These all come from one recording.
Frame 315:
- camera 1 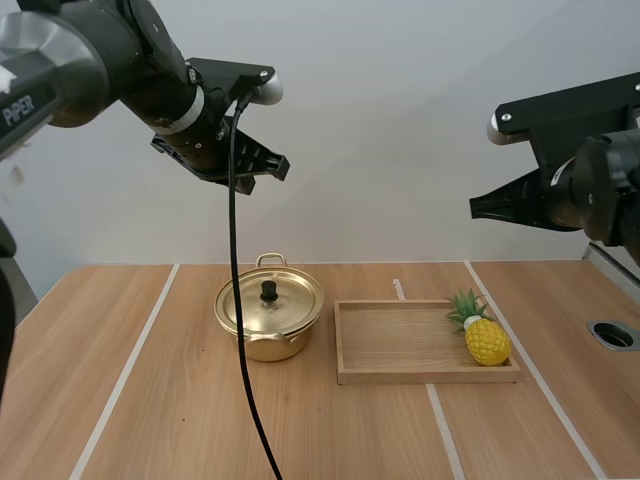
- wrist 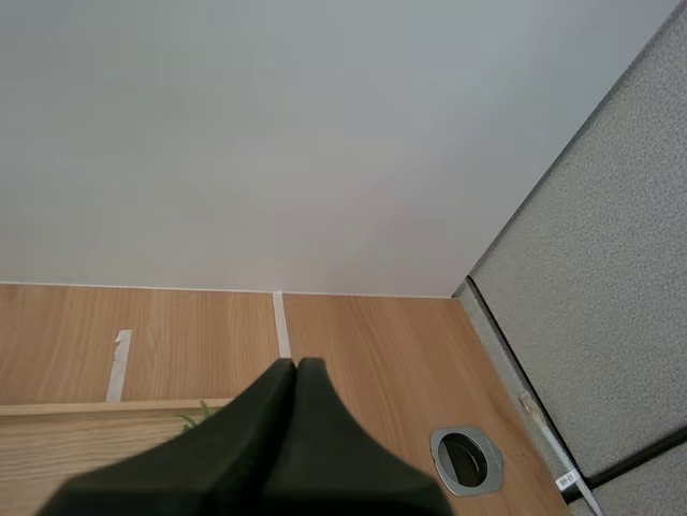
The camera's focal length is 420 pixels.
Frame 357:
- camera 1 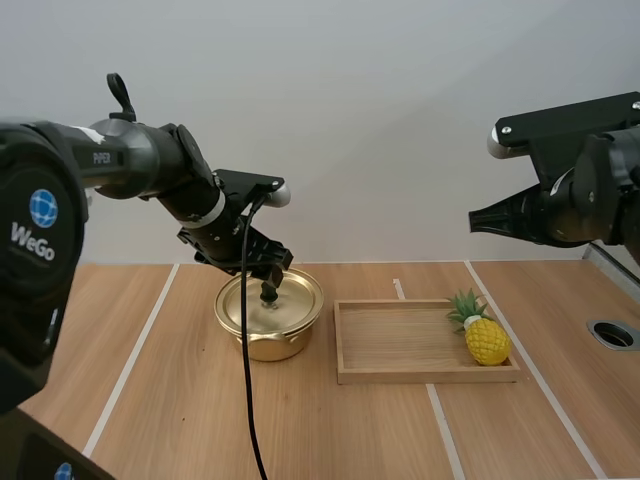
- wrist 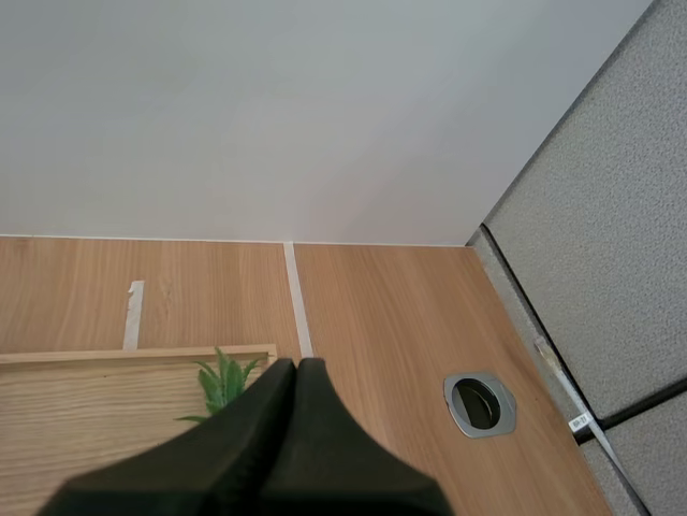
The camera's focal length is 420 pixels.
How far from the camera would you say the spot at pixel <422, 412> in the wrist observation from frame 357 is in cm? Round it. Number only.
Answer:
41
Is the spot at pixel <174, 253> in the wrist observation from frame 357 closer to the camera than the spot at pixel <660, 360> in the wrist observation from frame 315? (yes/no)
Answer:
No.
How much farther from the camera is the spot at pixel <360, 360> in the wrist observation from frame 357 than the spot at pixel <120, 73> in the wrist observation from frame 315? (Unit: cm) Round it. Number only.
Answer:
14
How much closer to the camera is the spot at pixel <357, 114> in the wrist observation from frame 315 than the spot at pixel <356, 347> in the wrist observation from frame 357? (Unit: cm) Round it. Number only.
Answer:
8
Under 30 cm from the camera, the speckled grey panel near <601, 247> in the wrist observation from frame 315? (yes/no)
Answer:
No.
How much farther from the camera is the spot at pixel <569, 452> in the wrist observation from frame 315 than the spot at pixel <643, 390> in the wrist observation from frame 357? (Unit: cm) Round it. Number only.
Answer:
6
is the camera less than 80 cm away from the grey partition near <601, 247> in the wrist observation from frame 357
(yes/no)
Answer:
Yes.
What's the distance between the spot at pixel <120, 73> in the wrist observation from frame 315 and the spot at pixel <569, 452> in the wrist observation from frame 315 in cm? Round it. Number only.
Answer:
54
